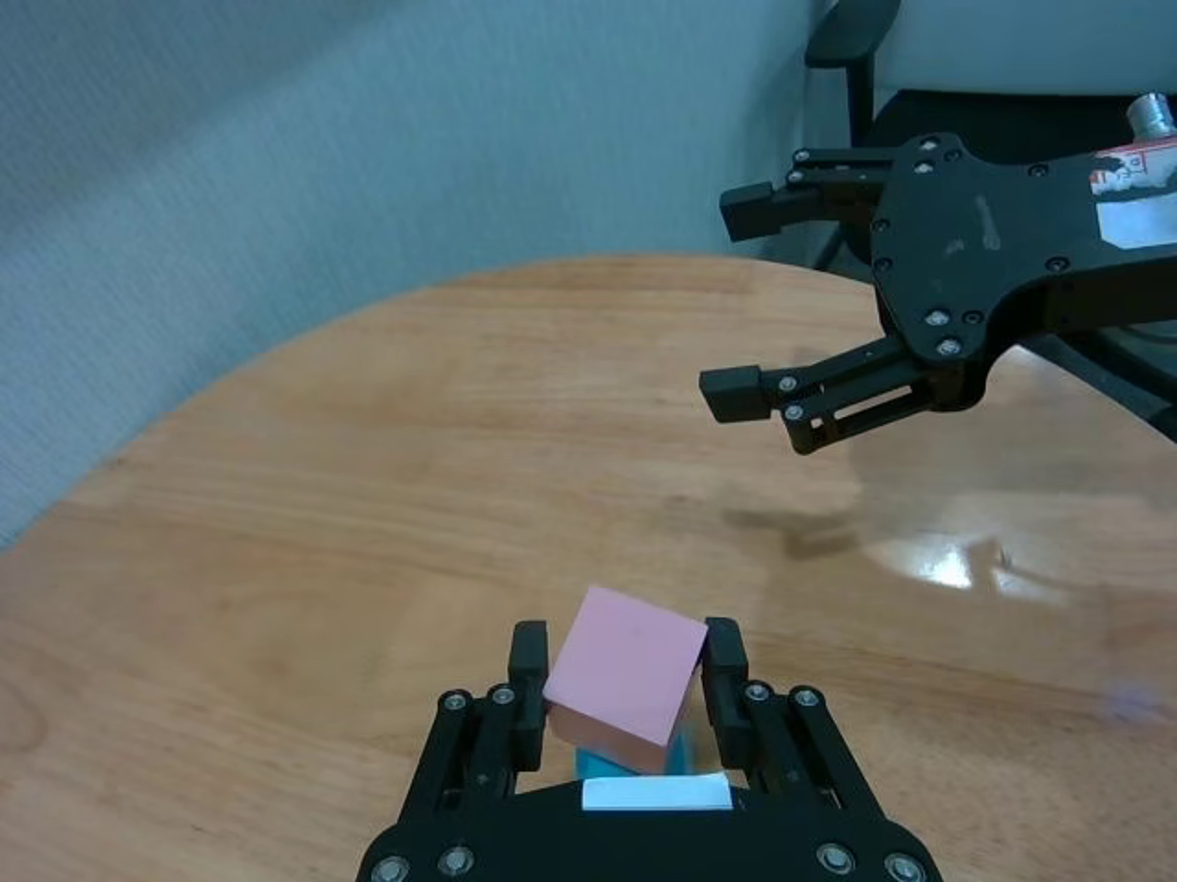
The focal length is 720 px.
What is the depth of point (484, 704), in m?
0.152
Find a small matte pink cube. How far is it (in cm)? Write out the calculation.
Location: (622, 669)
Endpoints: (596, 751), (650, 605)
Size in pixels = sqrt((650 - 596)^2 + (751 - 605)^2) = 156 px
True size: about 3.6 cm
Depth = focal length * true size / size in pixels = 720 * 3.6 / 156 = 16.6 cm
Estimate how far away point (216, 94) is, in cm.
40.9
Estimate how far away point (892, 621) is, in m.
0.261
